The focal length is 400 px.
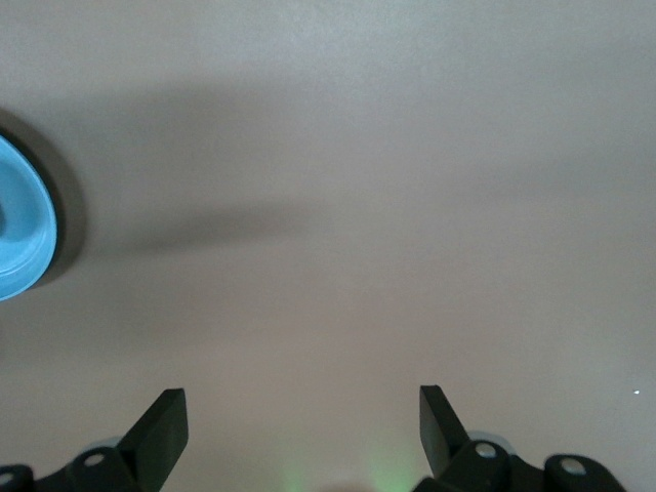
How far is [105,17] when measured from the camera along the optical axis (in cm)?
32.7

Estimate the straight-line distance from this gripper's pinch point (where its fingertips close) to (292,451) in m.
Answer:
0.473

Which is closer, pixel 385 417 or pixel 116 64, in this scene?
pixel 116 64

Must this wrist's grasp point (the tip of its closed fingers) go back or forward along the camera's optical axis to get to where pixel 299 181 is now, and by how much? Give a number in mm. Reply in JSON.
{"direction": "forward", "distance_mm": 241}

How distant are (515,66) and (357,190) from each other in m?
0.194

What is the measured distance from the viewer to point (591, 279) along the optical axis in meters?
0.503

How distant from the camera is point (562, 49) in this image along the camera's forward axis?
380mm

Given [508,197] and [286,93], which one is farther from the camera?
[508,197]

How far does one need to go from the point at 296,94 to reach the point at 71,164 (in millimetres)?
223

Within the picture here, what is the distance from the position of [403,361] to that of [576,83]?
0.373 metres

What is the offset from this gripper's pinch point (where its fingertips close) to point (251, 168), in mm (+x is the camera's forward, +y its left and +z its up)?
(230, 67, 138)

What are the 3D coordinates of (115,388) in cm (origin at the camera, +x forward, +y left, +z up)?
(48.7, 26.6, -17.5)

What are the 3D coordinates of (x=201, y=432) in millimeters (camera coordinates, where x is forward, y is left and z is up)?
(535, 175, -250)

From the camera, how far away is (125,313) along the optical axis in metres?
0.445

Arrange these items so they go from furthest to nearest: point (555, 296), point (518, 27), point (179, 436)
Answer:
point (555, 296) > point (518, 27) > point (179, 436)

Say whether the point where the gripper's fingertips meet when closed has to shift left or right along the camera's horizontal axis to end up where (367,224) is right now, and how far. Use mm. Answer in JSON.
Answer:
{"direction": "right", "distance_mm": 51}

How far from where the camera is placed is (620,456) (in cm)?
67.5

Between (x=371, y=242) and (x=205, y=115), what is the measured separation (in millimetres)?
214

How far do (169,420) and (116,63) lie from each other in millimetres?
330

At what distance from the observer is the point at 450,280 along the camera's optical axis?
47.8 cm

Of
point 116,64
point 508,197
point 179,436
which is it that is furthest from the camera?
point 508,197

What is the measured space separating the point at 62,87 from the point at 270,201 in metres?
0.207

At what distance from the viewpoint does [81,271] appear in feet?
1.371

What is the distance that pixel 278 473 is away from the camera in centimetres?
58.7

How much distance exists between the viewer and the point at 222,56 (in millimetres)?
349

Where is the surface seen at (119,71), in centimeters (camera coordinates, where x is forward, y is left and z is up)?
(34.4, 18.5, 15.5)

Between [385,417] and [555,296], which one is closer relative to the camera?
[555,296]
